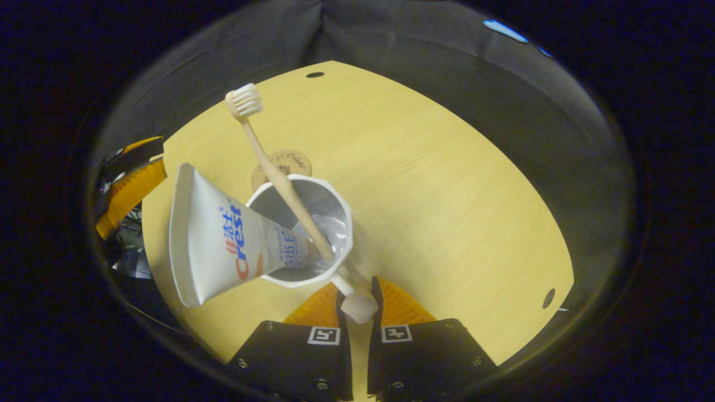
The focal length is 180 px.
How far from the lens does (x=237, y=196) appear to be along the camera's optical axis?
0.26 metres

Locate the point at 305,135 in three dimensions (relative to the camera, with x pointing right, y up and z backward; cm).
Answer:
(-9.7, 14.6, -29.8)

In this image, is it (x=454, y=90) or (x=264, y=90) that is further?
(x=264, y=90)

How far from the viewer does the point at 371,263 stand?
0.21m

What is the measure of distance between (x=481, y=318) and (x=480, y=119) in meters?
0.47

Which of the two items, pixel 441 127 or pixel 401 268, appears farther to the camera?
pixel 441 127

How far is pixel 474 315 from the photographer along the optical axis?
0.17 m

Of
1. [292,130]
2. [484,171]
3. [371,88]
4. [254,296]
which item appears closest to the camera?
[254,296]

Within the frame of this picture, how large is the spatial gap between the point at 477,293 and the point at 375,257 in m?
0.17

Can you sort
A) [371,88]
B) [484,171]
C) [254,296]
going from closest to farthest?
[254,296] < [484,171] < [371,88]

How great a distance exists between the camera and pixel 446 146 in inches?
11.30

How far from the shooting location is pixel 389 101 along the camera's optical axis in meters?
0.34

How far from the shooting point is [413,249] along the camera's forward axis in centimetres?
21.9

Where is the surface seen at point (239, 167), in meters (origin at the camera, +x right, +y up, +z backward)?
(-0.224, 0.082, -0.278)

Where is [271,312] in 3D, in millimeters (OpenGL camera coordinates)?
(-124, -171, -188)

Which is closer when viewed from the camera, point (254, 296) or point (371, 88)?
point (254, 296)

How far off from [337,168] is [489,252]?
0.28m

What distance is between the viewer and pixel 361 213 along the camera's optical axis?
24.0 centimetres

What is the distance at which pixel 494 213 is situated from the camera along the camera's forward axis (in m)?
0.23

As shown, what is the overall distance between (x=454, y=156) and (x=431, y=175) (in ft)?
0.25

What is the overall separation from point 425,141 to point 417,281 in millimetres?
261

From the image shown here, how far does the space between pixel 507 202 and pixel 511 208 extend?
1.6cm

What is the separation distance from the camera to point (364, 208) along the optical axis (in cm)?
24.3
